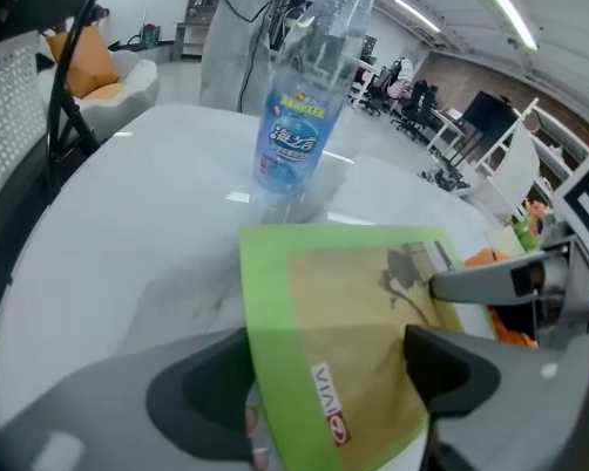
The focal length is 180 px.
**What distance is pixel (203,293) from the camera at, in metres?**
about 0.116 metres

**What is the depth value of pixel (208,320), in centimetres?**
about 10.7 centimetres

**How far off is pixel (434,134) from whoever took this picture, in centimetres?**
about 297.1 centimetres

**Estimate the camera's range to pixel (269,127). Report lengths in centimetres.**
about 13.8 centimetres

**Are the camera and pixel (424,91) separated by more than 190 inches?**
no

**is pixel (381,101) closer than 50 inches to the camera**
no

